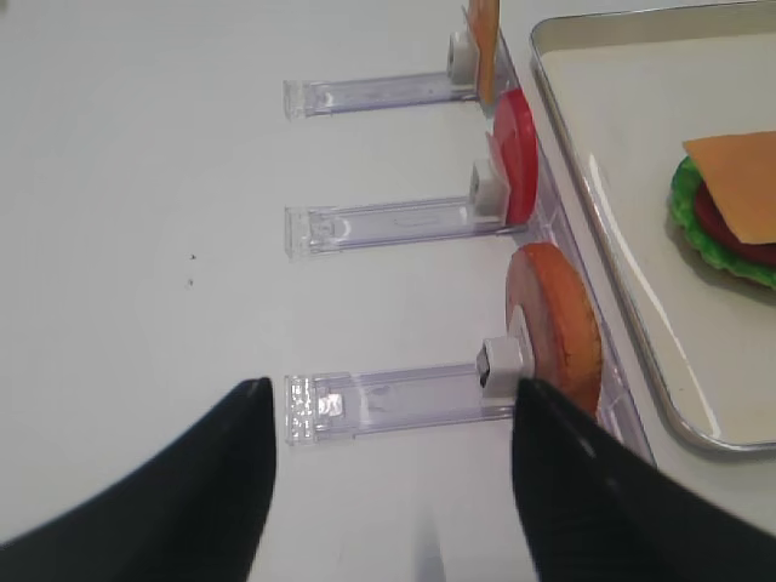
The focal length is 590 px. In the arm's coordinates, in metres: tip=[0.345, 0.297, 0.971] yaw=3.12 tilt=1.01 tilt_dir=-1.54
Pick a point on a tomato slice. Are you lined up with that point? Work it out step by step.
Tomato slice: at (515, 159)
Going straight down, the gripper lands at: (423, 573)
Offset right in the picture ≈ 0.066 m
Offset up in the picture ≈ 0.207 m
Picture right, in the arm's axes = (cos(yaw), sin(yaw)) = (cos(3.12), sin(3.12)) = (-1.000, 0.022)
Picture up, in the arm's axes = (-sin(yaw), cos(yaw)) = (-0.022, -1.000)
Move = offset right × picture right + offset up × picture up = 0.066 × (-1.000, 0.022) + 0.207 × (-0.022, -1.000) = (-0.071, -0.206) m
Goal = tip + move = (0.345, 0.297) + (-0.071, -0.206) = (0.274, 0.091) m
Distance to move = √((-0.071)² + (-0.206)²) = 0.218 m
Lined up (within 0.02 m)? 0.218 ≥ 0.02, so no
